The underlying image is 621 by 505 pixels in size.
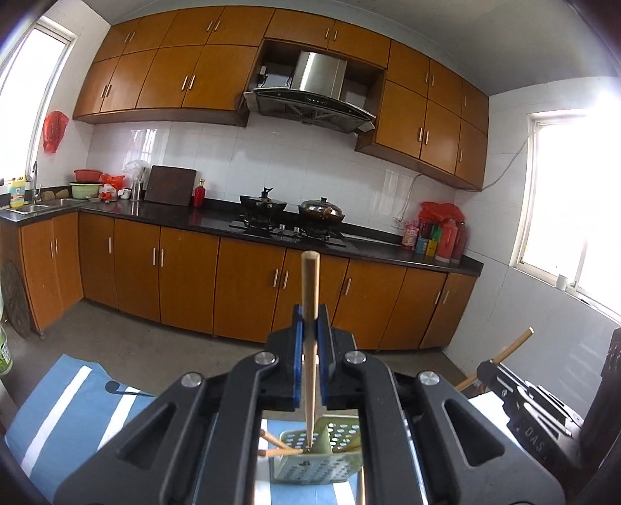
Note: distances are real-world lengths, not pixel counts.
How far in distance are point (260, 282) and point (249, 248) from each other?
21.1 cm

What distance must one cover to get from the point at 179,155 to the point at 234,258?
1064 millimetres

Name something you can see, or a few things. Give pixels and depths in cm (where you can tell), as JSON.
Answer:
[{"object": "blue striped cloth", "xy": [78, 407]}, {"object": "green perforated holder", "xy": [310, 466]}, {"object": "wooden chopstick", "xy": [310, 310], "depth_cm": 10.2}]

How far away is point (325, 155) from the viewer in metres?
1.769

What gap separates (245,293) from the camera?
4.489 ft

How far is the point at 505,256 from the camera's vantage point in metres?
1.344

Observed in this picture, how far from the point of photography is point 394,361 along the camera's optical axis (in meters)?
1.610

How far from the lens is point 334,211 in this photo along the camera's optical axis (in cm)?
152.3

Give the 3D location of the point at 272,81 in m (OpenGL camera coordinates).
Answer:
(-0.296, 1.371, -1.530)

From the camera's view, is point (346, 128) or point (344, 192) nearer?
point (346, 128)

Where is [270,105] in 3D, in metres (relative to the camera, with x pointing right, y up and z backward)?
(-0.266, 1.002, -1.373)

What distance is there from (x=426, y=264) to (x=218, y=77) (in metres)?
1.898

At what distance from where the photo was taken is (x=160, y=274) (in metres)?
1.256

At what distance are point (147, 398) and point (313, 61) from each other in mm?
1898

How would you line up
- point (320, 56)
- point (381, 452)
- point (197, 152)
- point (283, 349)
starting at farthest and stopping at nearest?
point (197, 152), point (320, 56), point (283, 349), point (381, 452)

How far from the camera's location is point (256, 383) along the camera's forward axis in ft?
0.211

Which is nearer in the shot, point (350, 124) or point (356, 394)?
point (356, 394)

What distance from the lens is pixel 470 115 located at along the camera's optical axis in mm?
1447
